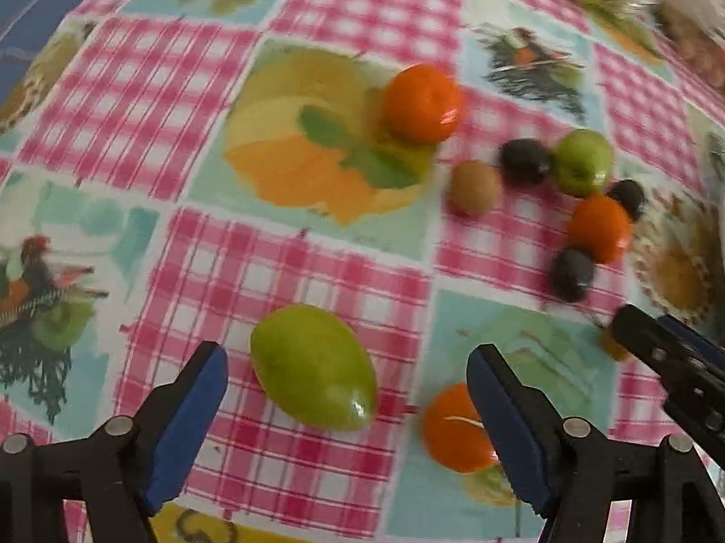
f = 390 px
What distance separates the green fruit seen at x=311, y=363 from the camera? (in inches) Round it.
5 in
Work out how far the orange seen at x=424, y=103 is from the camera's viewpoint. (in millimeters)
176 mm
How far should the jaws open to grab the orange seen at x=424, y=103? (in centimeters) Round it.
4 cm
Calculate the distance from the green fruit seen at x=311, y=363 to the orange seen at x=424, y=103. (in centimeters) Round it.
13 cm
